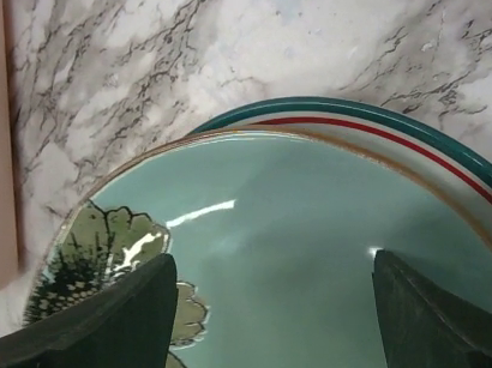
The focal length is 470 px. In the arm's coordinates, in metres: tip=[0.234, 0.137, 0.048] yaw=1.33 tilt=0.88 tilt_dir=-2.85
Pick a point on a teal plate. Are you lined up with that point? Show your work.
Teal plate: at (273, 218)
Going straight down, the gripper lands at: (301, 253)
Error right in the image ≈ -0.008 m
Error up in the image ≈ 0.012 m
Image right, in the arm's axes = (cos(yaw), sin(yaw)) = (cos(1.33), sin(1.33)) = (0.238, 0.971)
Image up, in the arm's axes = (-sin(yaw), cos(yaw)) = (-0.971, 0.238)
Move = error right · image right + error up · image up = -0.008 · (0.238, 0.971) + 0.012 · (-0.971, 0.238) = (-0.014, -0.005) m
New position = tip + move = (0.234, 0.137) + (-0.014, -0.005) = (0.220, 0.132) m
Length of the move = √((-0.014)² + (-0.005)²) = 0.015 m
Lined up (within 0.02 m)? 0.015 < 0.02, so yes
